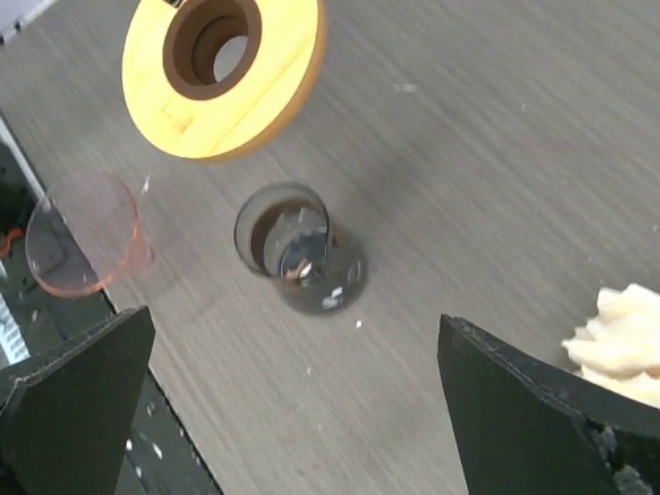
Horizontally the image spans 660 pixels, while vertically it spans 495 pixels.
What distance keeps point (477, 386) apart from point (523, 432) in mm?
23

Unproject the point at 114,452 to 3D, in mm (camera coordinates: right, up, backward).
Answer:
(-52, -49, -119)

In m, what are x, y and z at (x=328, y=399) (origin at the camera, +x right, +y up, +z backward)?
(-0.002, -0.136, -0.458)

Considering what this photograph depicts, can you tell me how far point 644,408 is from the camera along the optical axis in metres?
0.08

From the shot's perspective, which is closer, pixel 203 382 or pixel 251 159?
pixel 203 382

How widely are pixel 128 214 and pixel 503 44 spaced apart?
42.2 cm

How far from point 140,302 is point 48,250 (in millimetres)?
130

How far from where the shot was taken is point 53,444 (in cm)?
8.9

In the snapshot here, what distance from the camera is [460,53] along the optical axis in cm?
52.3

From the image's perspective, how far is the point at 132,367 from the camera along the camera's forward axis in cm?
13.3

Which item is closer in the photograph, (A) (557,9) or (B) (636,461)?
(B) (636,461)

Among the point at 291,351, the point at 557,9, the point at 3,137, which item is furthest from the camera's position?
the point at 3,137

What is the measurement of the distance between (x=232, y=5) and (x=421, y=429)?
35.1 cm

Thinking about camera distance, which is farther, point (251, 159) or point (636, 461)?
point (251, 159)

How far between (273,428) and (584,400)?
41.0 cm

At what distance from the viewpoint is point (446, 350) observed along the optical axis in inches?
5.63

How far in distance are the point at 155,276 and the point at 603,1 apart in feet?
1.68

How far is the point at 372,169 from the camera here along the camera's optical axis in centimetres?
50.8

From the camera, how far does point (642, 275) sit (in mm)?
436

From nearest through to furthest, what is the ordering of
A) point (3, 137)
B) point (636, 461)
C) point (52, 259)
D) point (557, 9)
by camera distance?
point (636, 461) → point (557, 9) → point (52, 259) → point (3, 137)

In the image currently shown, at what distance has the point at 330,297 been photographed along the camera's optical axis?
0.48 metres

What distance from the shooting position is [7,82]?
2.104 feet

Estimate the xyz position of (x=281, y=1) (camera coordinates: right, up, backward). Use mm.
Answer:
(-23, 118, -249)
